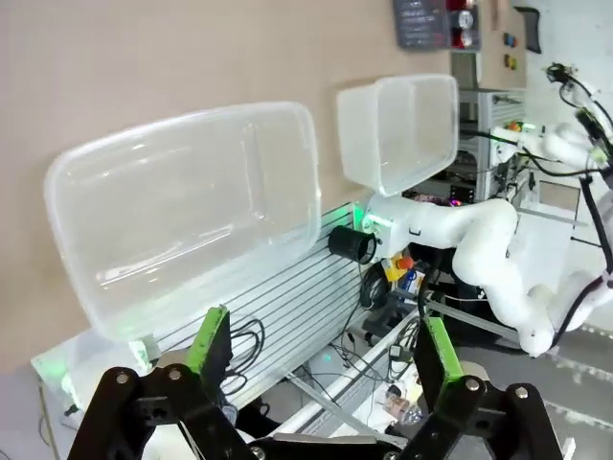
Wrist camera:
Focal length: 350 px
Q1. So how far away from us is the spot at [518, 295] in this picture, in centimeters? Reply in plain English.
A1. 74.3 centimetres, roughly.

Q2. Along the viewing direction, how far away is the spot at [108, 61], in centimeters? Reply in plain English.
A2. It's roughly 32.7 centimetres from the lens.

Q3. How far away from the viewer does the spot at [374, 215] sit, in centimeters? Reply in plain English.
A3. I'd say 94.0 centimetres.

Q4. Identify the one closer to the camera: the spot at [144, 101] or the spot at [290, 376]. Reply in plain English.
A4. Pretty sure it's the spot at [144, 101].

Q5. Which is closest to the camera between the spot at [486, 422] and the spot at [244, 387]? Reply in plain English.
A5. The spot at [486, 422] is nearer the lens.

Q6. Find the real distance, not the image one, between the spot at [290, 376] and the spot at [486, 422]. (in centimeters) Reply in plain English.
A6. Around 89.5 centimetres.

